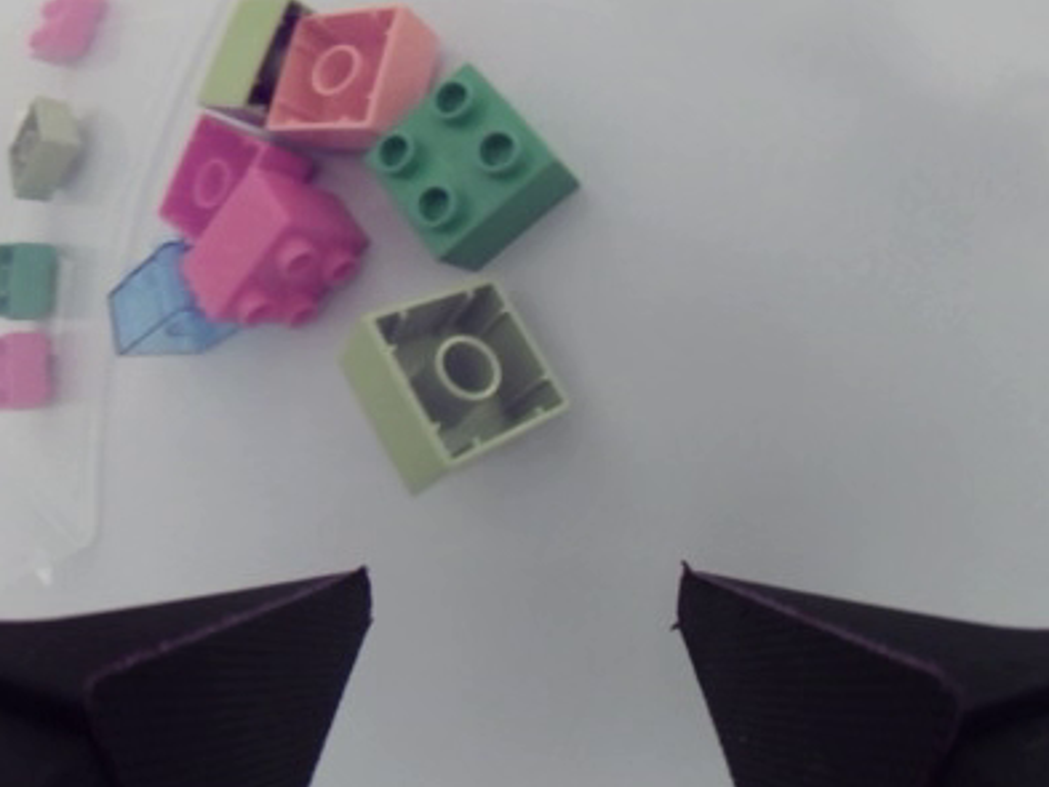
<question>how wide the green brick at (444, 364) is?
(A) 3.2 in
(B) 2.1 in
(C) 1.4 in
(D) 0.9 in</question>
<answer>C</answer>
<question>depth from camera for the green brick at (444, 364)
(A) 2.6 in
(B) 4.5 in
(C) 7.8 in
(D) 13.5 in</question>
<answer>B</answer>
